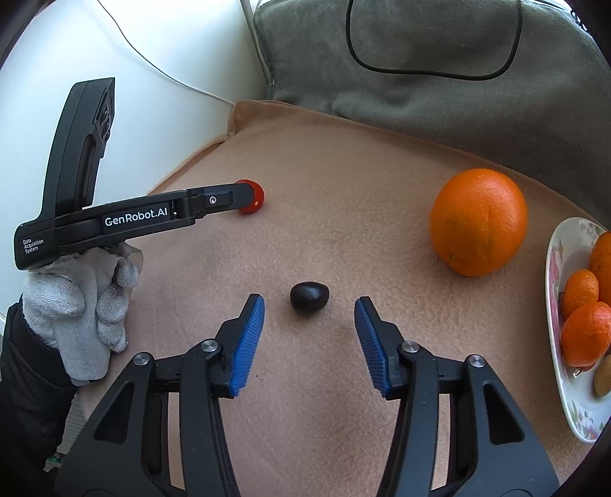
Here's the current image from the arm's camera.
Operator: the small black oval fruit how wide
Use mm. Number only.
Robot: 23
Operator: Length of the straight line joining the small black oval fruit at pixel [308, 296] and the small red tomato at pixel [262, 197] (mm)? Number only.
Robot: 113
